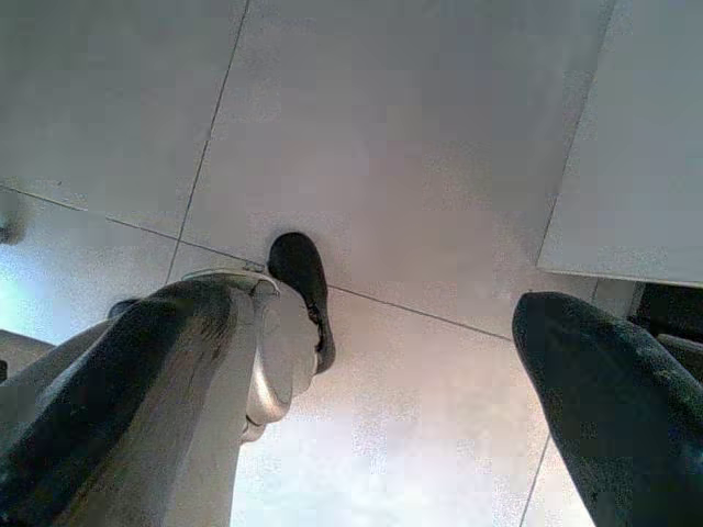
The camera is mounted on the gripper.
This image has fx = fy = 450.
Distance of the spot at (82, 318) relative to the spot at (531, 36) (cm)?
approx. 72.0 centimeters

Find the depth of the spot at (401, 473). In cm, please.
approx. 62.0 centimeters

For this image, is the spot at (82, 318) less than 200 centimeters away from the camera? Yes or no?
yes

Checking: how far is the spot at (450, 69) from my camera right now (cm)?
approx. 57.5 centimeters

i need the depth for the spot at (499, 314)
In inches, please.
approx. 23.5 inches

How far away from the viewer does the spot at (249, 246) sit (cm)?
approx. 60.6 centimeters

